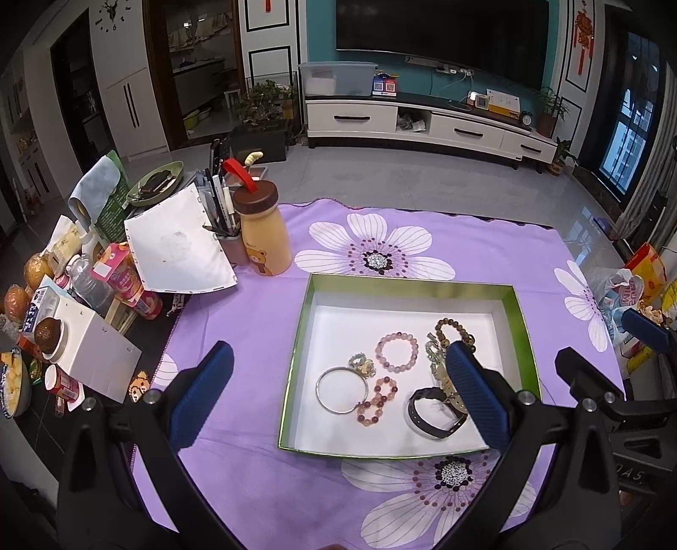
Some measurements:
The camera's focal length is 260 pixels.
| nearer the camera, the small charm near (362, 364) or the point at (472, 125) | the small charm near (362, 364) |
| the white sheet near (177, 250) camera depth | 35.1 cm |
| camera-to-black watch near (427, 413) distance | 26.4 cm |
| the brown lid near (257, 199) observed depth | 31.2 cm |
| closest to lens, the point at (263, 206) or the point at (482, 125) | the point at (263, 206) |
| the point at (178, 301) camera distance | 37.3 cm |
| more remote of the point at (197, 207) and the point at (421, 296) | the point at (197, 207) |
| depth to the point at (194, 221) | 37.4 cm |
